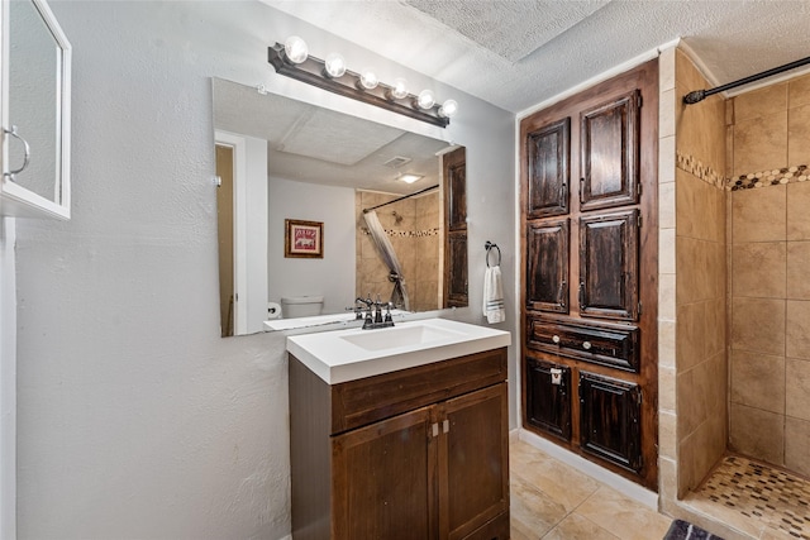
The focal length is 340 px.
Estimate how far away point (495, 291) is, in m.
2.170
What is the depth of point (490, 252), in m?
2.240
